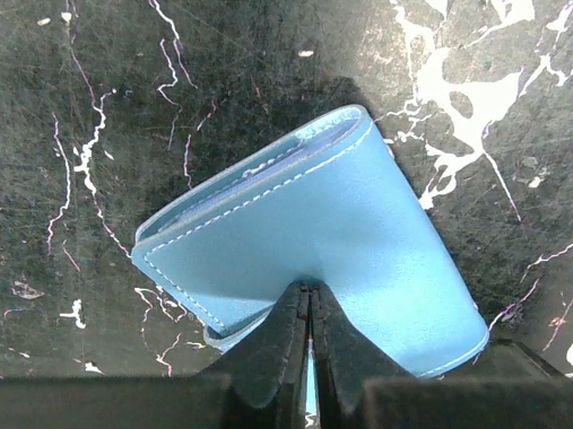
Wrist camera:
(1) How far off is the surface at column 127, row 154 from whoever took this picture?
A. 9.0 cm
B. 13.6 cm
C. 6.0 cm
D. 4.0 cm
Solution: B
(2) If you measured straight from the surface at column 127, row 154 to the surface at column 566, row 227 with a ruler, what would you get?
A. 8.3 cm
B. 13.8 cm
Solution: B
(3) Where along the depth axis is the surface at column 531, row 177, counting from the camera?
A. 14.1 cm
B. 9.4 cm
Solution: A
